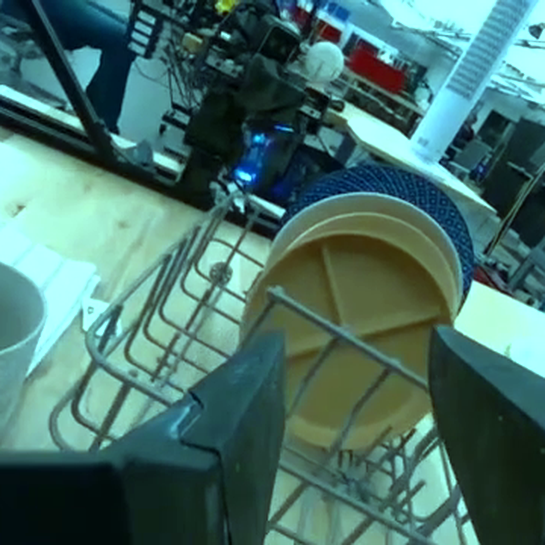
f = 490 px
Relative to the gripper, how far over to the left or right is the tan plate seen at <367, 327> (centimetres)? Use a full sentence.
With respect to the gripper tips, the lateral displacement of the tan plate seen at <367, 327> is 4.6 cm to the right.

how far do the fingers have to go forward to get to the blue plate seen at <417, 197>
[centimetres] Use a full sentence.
For the fingertips to be even with the blue plate seen at <417, 197>, the arm must advance 39.8 cm.

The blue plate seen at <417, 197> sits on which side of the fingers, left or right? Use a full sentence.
With respect to the fingers, the blue plate seen at <417, 197> is located on the right.

